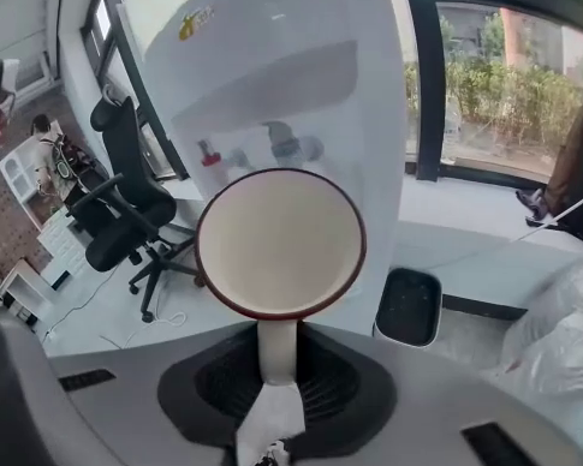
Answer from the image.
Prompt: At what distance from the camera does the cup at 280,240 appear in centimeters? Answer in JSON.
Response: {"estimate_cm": 9.8}

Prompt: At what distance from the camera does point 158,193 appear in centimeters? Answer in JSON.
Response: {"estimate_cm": 82.4}

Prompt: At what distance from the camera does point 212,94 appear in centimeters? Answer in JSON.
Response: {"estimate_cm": 14.5}

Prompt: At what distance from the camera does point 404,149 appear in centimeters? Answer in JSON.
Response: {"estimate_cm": 11.6}

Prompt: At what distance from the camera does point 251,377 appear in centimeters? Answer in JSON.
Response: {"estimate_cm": 8.3}

